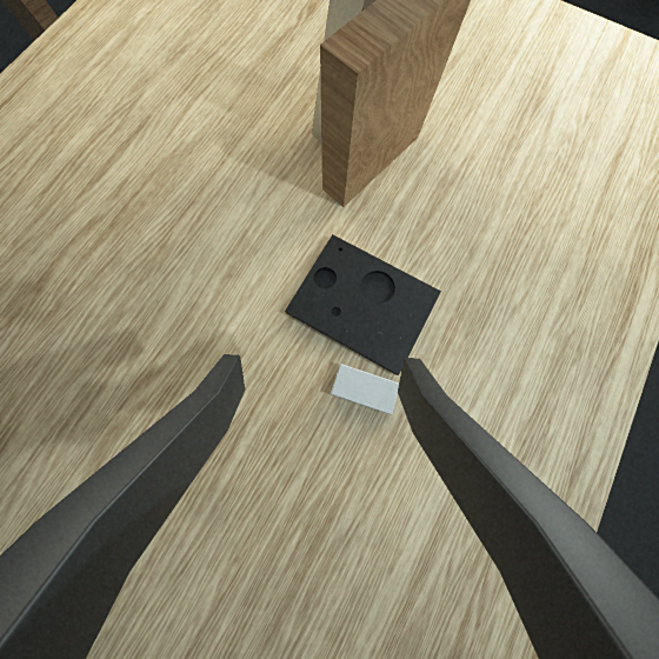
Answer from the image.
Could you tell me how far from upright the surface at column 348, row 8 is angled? 0 deg
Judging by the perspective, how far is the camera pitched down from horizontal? 79 deg
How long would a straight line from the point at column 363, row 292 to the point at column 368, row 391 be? 9.9 cm
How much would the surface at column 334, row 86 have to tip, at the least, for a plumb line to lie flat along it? 0 deg
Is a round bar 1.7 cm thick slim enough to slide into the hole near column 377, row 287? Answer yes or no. Yes
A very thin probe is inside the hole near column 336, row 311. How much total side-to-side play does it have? 1.0 cm
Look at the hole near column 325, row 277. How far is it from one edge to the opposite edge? 2.3 cm
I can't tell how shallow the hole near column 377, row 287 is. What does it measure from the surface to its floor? 0.5 cm
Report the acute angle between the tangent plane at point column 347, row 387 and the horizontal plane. 0 deg
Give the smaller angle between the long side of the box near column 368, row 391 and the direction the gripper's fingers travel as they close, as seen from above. 17 deg
